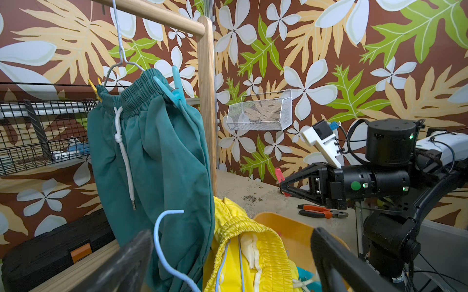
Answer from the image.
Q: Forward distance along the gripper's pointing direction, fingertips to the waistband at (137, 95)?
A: 7.3 inches.
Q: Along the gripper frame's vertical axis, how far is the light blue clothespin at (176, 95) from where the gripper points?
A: Up: 1.8 inches.
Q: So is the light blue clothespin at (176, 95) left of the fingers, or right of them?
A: Left.
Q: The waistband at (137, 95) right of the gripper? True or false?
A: False.
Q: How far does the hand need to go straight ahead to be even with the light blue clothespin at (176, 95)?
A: 5.9 inches.
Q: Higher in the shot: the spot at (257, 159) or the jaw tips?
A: The spot at (257, 159).
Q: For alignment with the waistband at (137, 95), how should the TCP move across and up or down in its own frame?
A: Left: 5.6 inches, up: 1.5 inches.
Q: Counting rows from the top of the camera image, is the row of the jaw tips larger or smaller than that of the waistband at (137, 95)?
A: Larger.
